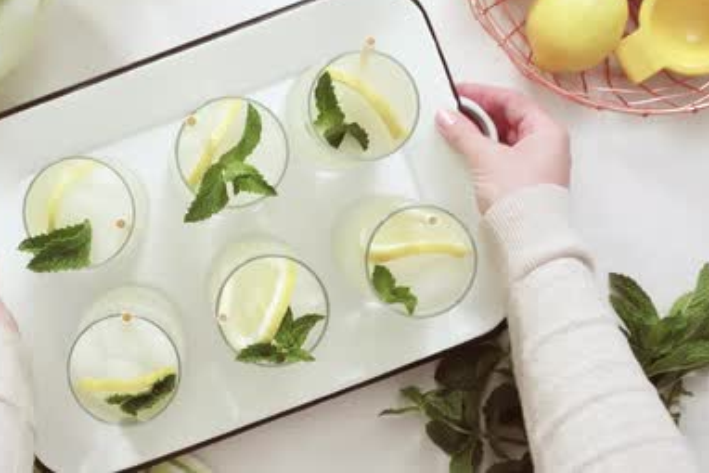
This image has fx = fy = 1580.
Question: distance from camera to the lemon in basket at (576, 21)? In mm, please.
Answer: 1119

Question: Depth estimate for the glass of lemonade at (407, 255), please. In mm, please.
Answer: 1067

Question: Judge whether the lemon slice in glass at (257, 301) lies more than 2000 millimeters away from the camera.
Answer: No

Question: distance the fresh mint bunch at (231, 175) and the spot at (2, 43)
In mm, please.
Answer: 180

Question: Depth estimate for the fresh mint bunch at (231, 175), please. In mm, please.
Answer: 1066

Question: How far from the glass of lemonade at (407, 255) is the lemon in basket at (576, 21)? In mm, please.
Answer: 212

